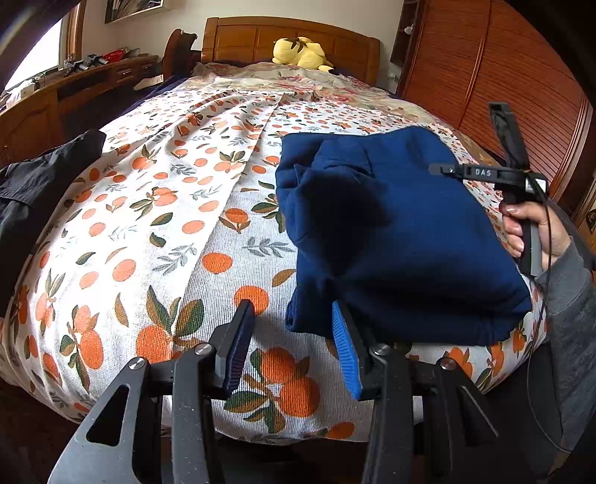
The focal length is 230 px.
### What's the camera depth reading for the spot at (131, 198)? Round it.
Roughly 20 cm.

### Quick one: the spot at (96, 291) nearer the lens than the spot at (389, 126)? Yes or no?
Yes.

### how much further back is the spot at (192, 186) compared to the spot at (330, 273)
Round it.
Roughly 12 cm.

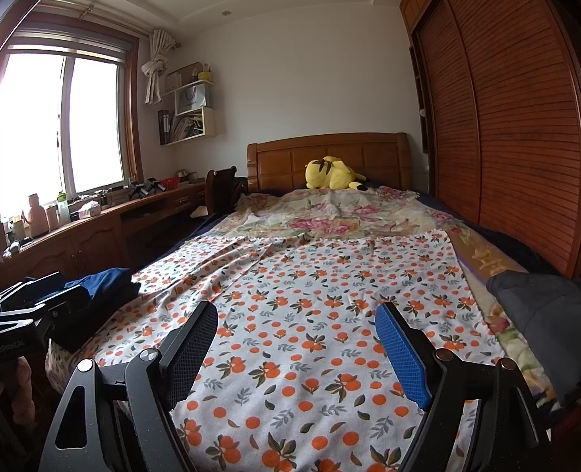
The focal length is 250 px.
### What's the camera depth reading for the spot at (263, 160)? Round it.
Roughly 209 cm.

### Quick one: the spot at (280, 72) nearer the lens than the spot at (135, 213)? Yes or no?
No.

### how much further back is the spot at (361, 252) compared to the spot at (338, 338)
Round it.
Roughly 38 cm.

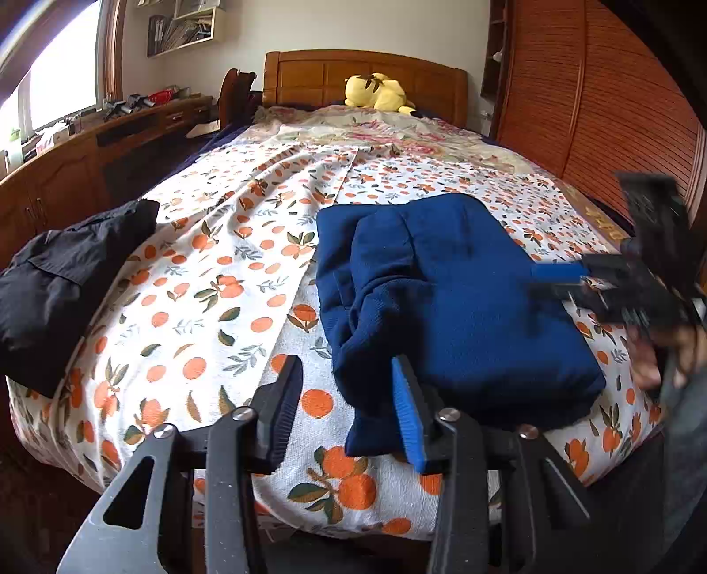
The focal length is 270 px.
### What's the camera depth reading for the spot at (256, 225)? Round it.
Roughly 37 cm.

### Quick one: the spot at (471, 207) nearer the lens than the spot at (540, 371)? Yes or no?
No.

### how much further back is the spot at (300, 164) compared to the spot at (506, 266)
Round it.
Roughly 36 cm.

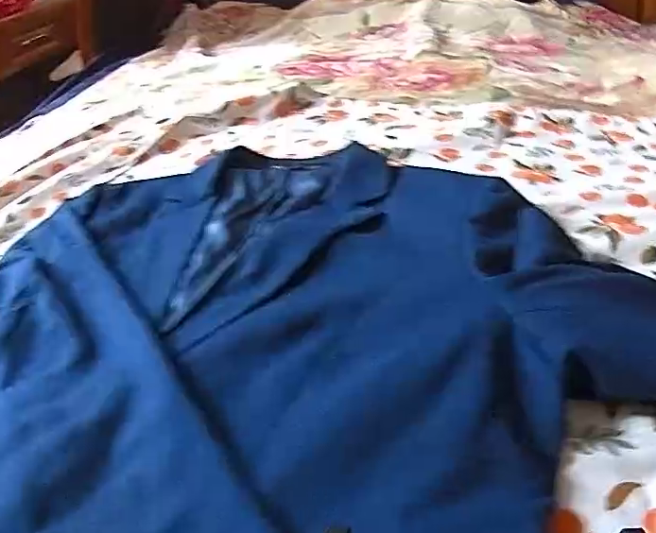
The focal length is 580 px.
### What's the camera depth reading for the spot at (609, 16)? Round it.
Roughly 134 cm.

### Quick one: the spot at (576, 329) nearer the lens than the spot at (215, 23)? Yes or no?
Yes.

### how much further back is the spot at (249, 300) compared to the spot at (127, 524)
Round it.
Roughly 14 cm.

